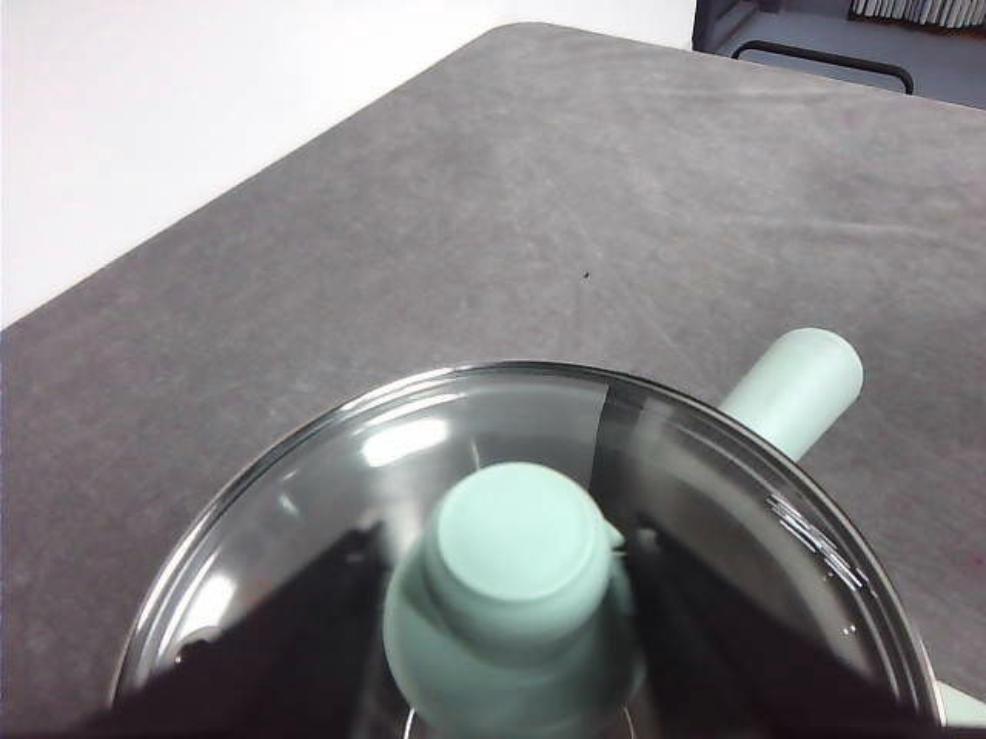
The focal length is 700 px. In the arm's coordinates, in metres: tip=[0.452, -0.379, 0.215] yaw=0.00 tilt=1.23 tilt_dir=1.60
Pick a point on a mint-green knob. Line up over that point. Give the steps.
Mint-green knob: at (516, 553)
Where the gripper would land: (510, 538)
Gap right in the image: about 0.002 m
Gap up in the image: about -0.010 m
Image right, in the arm's axes = (cos(yaw), sin(yaw)) = (cos(0.00), sin(0.00)) = (1.000, 0.000)
Image up, in the arm's axes = (-sin(yaw), cos(yaw)) = (0.000, 1.000)
Move = gap right * image right + gap up * image up = 0.002 * (1.000, 0.000) + (-0.010) * (0.000, 1.000) = (0.002, -0.010) m
New position = tip + move = (0.452, -0.379) + (0.002, -0.010) = (0.454, -0.389) m
Length of the move = sqrt(0.002^2 + (-0.010)^2) = 0.010 m
Lined up before moving (within 0.02 m)? 0.010 < 0.02, so yes
